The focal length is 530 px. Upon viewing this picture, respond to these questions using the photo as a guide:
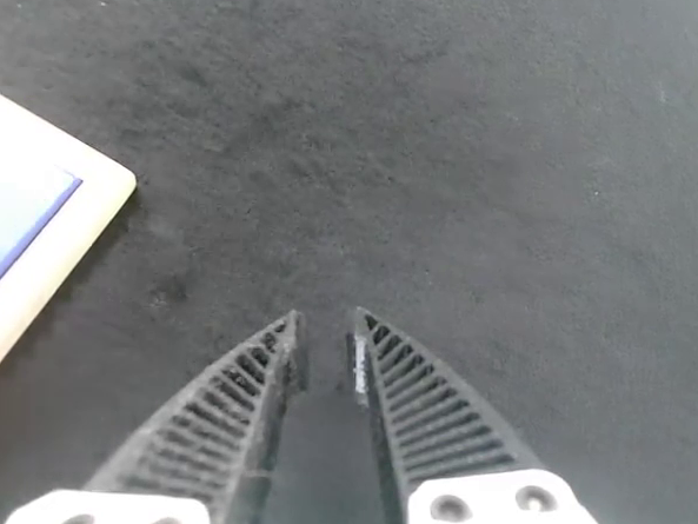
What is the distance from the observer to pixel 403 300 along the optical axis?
0.18m

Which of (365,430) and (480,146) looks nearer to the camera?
(365,430)

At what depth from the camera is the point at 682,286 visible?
228 millimetres

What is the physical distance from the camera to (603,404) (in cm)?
19.5

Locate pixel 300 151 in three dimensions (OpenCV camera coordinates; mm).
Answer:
(-17, -40, 191)

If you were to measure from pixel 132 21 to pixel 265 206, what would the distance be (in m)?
0.08

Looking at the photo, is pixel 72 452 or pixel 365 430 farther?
pixel 365 430

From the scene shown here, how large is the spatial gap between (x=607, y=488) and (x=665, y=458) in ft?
0.10

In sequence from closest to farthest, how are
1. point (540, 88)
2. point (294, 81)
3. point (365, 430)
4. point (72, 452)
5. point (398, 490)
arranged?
point (398, 490) → point (72, 452) → point (365, 430) → point (294, 81) → point (540, 88)

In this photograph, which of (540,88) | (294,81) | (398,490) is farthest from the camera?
(540,88)

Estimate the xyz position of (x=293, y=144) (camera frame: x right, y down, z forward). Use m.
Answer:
(-0.020, -0.042, 0.192)

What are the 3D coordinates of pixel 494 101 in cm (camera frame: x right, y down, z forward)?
(6.3, -6.9, 23.1)

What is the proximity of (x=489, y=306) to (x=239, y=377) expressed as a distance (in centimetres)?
11.1

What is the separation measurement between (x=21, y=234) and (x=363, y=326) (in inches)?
3.78

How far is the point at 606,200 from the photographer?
0.760 ft

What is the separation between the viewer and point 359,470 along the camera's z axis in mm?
161

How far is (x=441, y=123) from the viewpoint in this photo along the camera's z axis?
8.55 inches

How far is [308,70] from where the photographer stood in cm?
20.5

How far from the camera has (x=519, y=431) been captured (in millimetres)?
181

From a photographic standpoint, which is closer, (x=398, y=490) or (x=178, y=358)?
(x=398, y=490)

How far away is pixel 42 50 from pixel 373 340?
0.14 m

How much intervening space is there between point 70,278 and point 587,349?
0.18 m

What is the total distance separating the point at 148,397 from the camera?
5.90 inches
